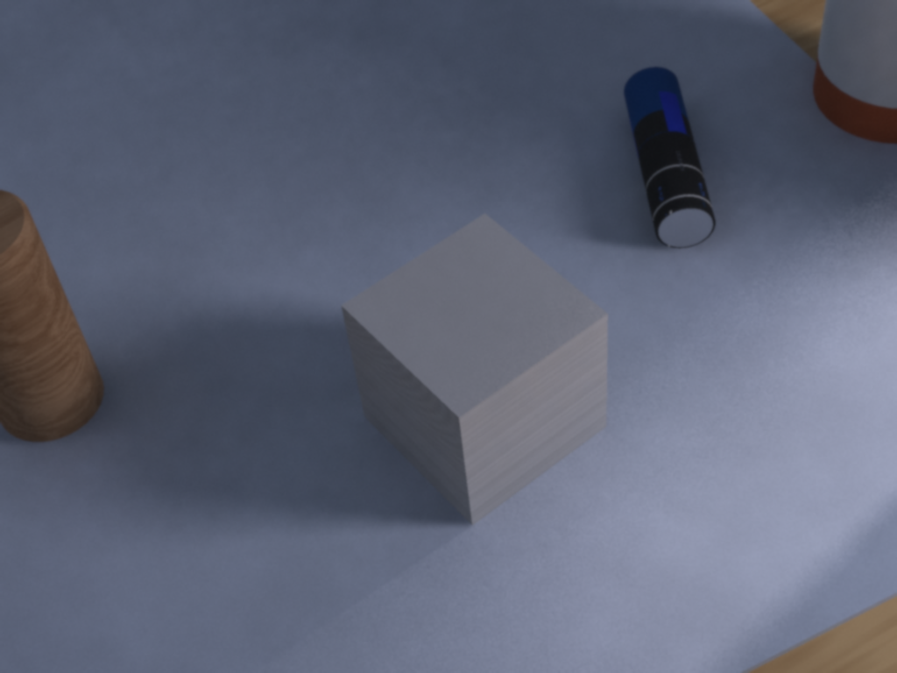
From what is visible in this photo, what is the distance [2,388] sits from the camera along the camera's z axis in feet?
1.270

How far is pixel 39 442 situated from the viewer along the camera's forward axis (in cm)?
40.6

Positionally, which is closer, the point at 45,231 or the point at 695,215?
the point at 695,215

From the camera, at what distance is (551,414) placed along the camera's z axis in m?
0.370

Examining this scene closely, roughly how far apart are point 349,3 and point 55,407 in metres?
0.207

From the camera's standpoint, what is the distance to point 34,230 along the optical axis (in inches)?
14.36

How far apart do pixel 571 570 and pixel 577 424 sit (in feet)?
0.131

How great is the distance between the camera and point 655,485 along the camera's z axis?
0.382 m

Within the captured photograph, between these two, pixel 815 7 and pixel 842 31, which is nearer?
pixel 842 31

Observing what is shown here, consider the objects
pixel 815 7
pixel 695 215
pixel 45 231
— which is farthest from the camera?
pixel 815 7

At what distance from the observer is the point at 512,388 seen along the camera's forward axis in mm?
349

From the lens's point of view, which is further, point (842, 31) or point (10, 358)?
point (842, 31)

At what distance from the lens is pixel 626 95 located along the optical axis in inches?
18.32

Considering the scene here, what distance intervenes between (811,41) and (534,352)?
20.8 cm

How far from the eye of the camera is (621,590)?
0.362 metres

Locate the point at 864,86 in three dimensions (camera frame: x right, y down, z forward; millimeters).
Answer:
(130, -78, 445)

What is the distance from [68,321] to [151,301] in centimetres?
5.3

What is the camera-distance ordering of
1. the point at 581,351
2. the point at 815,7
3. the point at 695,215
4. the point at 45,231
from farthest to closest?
the point at 815,7 → the point at 45,231 → the point at 695,215 → the point at 581,351

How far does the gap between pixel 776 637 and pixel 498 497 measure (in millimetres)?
80

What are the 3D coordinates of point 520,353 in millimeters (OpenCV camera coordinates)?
(18, 4, 352)

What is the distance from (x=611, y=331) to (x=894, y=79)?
0.395 ft

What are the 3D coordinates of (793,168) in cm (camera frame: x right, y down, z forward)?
(11.0, -5.4, 45.4)

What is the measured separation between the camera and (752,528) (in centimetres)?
37.1
